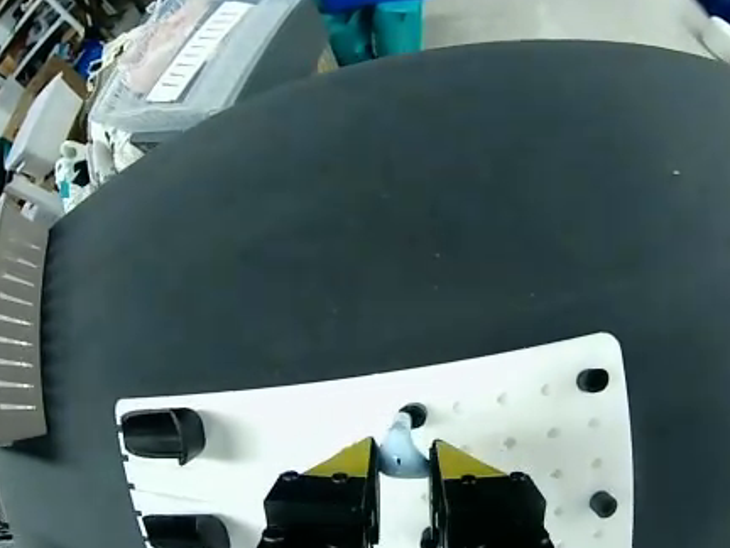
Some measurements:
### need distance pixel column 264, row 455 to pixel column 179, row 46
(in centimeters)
67.8 centimeters

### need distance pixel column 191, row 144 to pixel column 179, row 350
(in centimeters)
15.0 centimeters

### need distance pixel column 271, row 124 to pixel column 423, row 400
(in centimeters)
19.2 centimeters

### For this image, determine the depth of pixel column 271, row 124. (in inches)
8.6 inches

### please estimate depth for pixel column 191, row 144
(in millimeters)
235 millimeters

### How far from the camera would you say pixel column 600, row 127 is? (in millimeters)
165 millimeters

